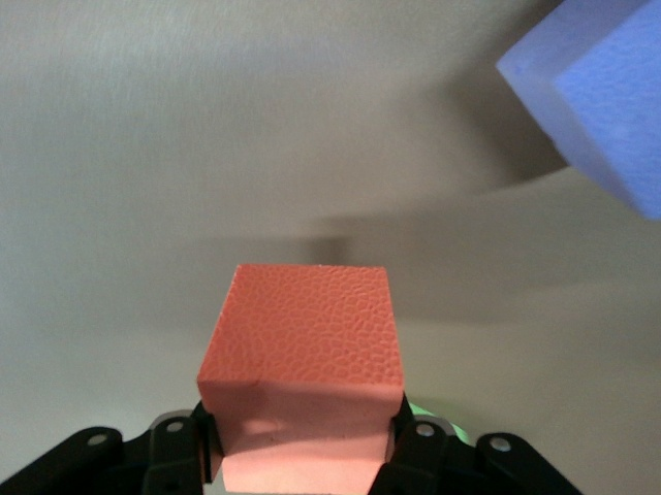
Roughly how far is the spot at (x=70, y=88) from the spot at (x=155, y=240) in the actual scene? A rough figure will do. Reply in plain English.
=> About 8 cm, straight-line.
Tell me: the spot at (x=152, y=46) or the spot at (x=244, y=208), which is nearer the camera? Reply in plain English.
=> Pretty sure it's the spot at (x=152, y=46).
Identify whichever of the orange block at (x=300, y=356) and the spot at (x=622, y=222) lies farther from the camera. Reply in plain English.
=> It would be the spot at (x=622, y=222).
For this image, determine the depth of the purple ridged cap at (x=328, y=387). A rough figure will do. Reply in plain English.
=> I can't answer that: there isn't a purple ridged cap in the photo.
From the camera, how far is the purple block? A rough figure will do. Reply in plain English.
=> It's about 11 cm away.
